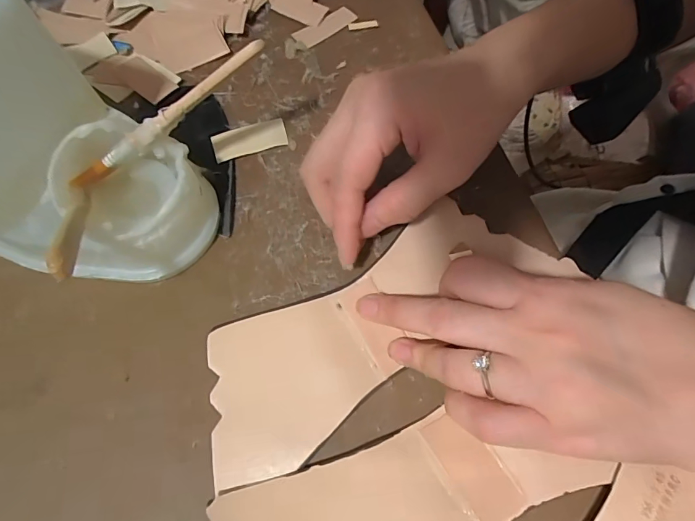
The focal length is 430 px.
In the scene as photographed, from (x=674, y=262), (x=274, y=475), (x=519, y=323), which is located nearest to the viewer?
(x=519, y=323)

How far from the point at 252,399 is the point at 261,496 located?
0.149 feet

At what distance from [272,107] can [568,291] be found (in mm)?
236

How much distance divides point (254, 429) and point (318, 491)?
0.143 feet

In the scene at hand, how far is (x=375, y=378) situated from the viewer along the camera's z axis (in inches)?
8.92

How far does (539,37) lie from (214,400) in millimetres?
255

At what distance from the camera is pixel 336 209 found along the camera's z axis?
21.7 centimetres

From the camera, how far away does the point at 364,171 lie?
20.9 centimetres

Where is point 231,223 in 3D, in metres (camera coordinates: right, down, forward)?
(-0.074, -0.024, 0.274)

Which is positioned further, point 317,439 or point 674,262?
point 674,262

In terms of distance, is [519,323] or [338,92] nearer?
[519,323]

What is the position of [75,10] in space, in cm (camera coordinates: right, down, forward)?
(-23.3, -21.4, 36.6)

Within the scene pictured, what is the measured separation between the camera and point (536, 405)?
0.165 meters

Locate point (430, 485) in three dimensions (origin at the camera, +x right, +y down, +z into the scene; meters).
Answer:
(0.039, 0.107, 0.202)

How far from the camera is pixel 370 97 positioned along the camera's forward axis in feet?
0.646

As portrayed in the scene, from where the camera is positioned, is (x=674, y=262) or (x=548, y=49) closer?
(x=548, y=49)

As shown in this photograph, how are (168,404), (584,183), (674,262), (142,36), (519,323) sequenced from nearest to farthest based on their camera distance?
(519,323) → (168,404) → (674,262) → (142,36) → (584,183)

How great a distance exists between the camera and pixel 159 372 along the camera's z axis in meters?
0.234

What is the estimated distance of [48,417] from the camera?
23.1cm

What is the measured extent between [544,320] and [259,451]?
14.8 cm

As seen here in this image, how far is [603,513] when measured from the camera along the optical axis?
7.69 inches

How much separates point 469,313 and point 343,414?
8.3cm

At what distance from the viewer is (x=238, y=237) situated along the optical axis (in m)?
0.271
